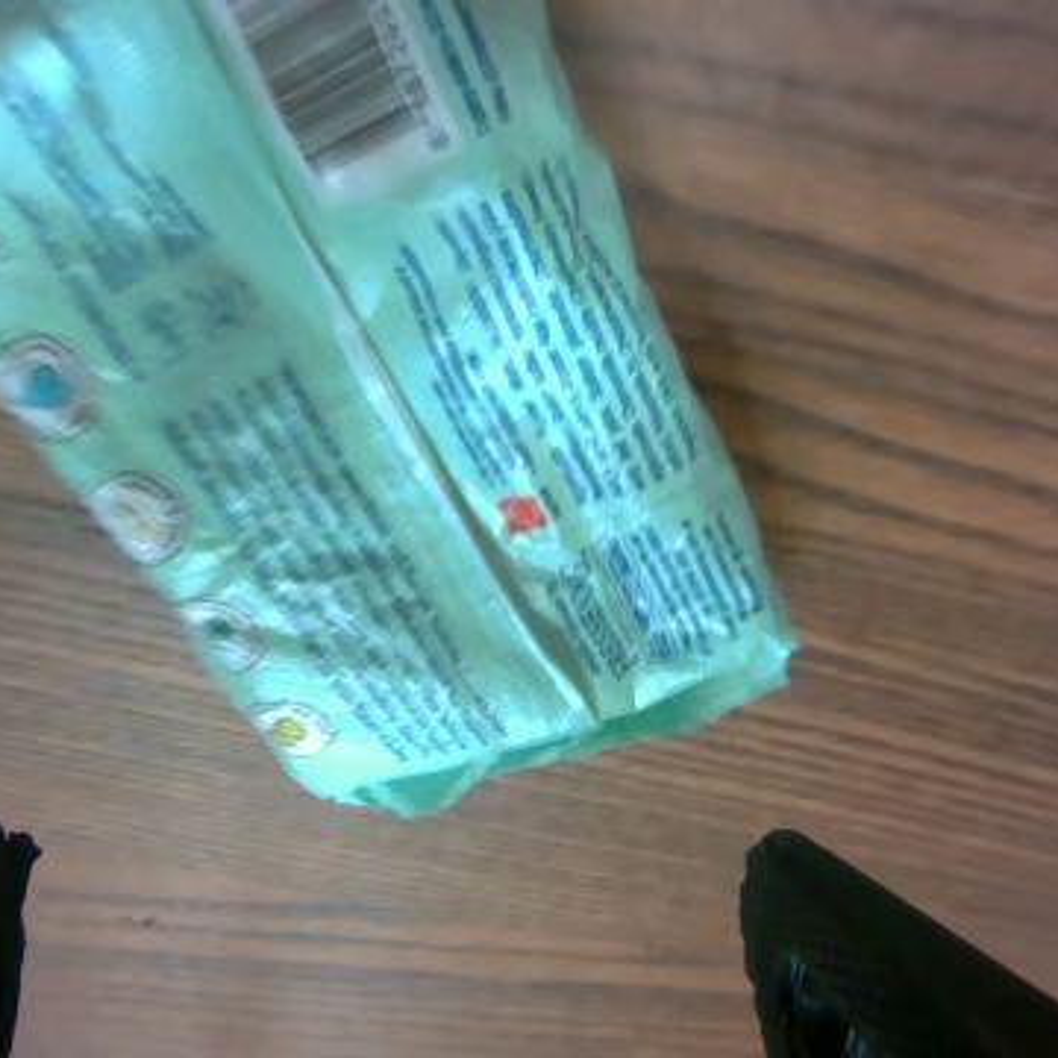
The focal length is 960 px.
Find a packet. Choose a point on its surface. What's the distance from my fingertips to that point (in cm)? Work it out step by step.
Where the fingertips would meet: at (404, 874), depth ~ 9.5 cm
Packet: at (327, 412), depth ~ 10.9 cm
Forward = object depth - fingertip depth = 10.9 - 9.5 = 1.4 cm
Right of the fingertips ~ -0.9 cm
Down from the fingertips ~ -4.8 cm
Straight-line distance = sqrt(forward**2 + right**2 + down**2) = sqrt(1.4**2 + (-0.9)**2 + (-4.8)**2) = 5.1 cm
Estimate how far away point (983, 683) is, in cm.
16.0
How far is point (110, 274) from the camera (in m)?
0.103
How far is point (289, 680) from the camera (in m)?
0.128
